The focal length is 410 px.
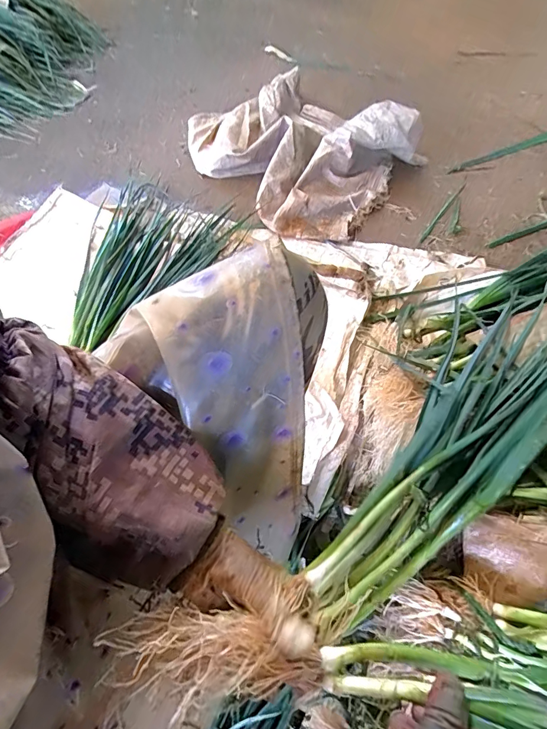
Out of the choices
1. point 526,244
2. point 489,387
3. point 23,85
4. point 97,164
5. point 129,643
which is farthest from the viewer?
point 23,85

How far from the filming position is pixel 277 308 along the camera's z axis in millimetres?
348

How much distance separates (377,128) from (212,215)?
42.0 centimetres

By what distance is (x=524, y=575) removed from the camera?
42.1 cm

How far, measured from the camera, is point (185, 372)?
34.7 centimetres

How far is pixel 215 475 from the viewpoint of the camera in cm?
34.8

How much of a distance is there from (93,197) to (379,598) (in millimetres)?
1074

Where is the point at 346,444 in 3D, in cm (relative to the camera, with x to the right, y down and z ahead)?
(11.8, 13.0, 66.1)

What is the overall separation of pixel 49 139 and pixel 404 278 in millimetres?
1125

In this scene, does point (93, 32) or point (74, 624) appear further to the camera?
point (93, 32)

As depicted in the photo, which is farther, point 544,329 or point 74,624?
point 544,329

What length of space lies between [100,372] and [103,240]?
2.443 ft

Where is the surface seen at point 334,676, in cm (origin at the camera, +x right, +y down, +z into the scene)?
(4.5, 23.4, 30.6)

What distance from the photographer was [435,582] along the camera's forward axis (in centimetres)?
42.8

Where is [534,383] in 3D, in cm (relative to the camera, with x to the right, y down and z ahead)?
(35.7, 2.6, 55.6)

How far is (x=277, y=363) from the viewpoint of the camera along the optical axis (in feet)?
1.200

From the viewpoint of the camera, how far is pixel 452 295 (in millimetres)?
802

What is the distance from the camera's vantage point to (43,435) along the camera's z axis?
30.0 centimetres

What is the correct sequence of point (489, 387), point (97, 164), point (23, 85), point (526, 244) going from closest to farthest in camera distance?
point (489, 387) < point (526, 244) < point (97, 164) < point (23, 85)

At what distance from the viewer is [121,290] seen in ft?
2.969

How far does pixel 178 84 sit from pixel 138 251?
761mm

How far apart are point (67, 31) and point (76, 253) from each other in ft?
3.241

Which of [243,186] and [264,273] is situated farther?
[243,186]
